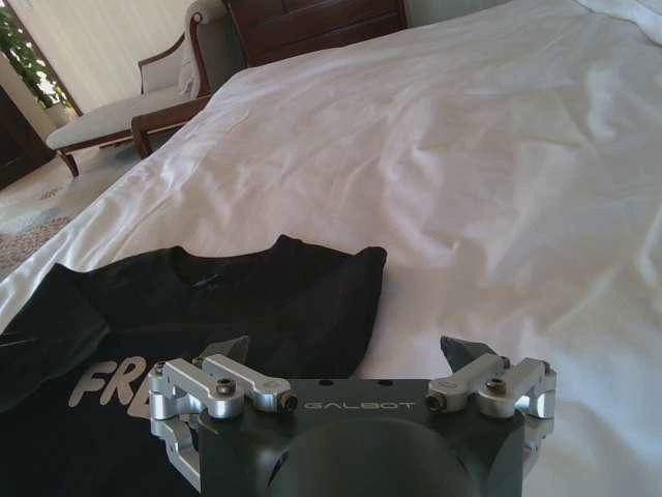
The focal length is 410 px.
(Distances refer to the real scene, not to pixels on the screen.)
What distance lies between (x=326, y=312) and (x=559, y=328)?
0.587 ft

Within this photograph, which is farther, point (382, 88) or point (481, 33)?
point (481, 33)

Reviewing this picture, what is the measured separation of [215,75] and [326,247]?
9.283 feet

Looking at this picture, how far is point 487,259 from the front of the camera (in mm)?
382

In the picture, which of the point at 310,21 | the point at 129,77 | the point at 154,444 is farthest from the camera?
the point at 129,77

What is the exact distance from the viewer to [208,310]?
44.4cm

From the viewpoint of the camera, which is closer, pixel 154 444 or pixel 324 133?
pixel 154 444

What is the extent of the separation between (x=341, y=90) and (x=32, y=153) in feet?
15.58

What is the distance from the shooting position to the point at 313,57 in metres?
1.29

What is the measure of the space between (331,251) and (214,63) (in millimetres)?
2841

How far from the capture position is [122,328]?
43.1 cm

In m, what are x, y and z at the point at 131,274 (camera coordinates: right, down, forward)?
(-0.255, 0.031, 0.532)

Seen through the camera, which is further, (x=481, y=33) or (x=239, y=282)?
(x=481, y=33)

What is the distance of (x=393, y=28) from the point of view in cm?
258.7

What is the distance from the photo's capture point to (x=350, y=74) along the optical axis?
1.00 metres

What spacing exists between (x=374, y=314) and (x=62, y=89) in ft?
15.24

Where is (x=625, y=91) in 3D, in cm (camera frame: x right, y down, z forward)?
(39.7, -21.2, 53.0)

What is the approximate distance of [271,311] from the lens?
1.285ft

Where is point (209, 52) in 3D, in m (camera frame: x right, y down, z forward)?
(-0.802, -1.380, 2.782)

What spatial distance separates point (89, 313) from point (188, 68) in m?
2.96

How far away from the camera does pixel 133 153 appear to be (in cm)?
358.9

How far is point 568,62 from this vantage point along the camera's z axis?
2.153 feet

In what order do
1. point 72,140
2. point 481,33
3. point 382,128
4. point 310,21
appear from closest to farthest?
point 382,128
point 481,33
point 310,21
point 72,140
